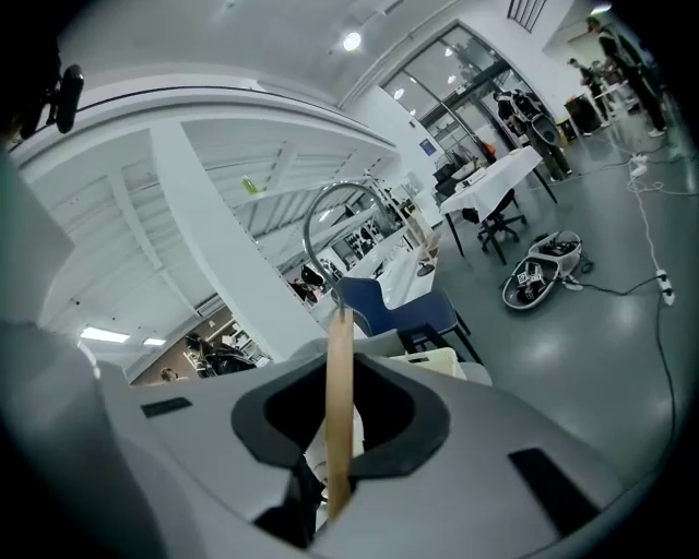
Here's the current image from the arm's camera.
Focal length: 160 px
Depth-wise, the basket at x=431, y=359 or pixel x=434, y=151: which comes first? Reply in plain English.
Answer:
Weighing the basket at x=431, y=359 against pixel x=434, y=151 for camera distance, the nearer is the basket at x=431, y=359.
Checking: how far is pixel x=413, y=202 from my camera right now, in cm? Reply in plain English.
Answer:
From the viewpoint of this photo, pixel x=413, y=202 is 437.1 cm away.
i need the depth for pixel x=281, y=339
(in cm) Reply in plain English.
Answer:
From the lens, pixel x=281, y=339 is about 59.6 cm away.
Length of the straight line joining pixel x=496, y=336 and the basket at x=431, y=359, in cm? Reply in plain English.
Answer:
The segment joining pixel x=496, y=336 and the basket at x=431, y=359 has a length of 79.8 cm.
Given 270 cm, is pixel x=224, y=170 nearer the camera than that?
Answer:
yes
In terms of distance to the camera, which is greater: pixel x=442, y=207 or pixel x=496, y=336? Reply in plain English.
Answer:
Comparing pixel x=496, y=336 and pixel x=442, y=207, the more distant object is pixel x=442, y=207.
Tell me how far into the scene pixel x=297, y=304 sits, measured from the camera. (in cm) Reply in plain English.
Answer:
Along the camera's viewing axis, pixel x=297, y=304 is 70.1 cm out.
